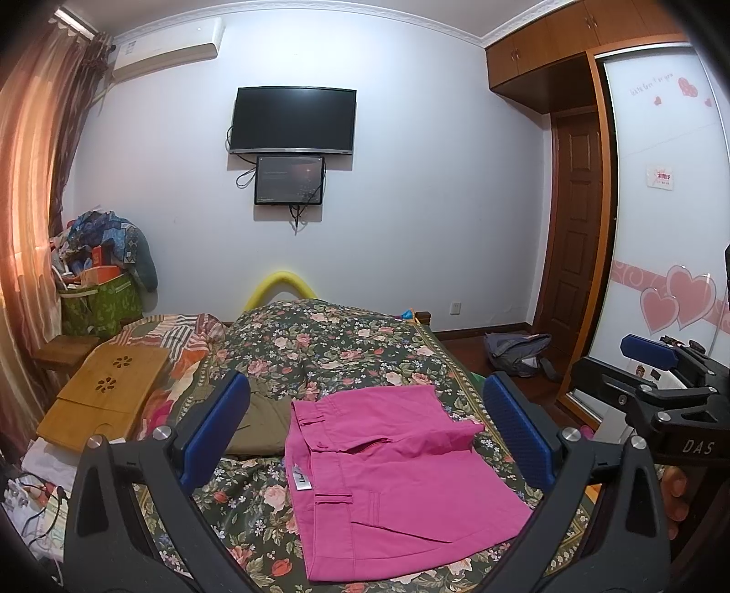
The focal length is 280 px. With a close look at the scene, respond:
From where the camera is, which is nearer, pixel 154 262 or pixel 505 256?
pixel 154 262

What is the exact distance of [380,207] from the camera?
5.644 feet

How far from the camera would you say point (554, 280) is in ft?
6.556

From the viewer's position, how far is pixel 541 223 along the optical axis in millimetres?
2090

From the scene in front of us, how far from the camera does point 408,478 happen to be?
32.8 centimetres

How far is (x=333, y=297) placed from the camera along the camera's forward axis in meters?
1.814

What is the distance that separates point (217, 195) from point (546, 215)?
8.333 feet

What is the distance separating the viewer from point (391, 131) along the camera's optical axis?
1.584 m

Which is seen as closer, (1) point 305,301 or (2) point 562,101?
(1) point 305,301

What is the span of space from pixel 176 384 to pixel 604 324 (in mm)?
1776

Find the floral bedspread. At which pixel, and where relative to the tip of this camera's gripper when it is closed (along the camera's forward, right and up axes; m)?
(329, 337), offset (0.709, -0.113, -0.098)

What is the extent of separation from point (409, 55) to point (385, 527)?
228.9 centimetres

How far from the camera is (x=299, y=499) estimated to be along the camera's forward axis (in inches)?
10.66

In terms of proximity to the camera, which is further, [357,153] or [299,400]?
[357,153]

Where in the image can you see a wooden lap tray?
(105, 392)

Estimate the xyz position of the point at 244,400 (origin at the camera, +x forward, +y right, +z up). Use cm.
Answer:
(10.9, -5.4, -4.7)

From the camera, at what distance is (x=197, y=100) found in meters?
1.199

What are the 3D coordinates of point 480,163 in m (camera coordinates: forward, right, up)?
(1.799, 0.842, 0.968)

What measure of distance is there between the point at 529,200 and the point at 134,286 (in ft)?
9.913

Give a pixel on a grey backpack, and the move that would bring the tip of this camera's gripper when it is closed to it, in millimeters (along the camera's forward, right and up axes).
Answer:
[515, 351], offset (1407, 924, -321)
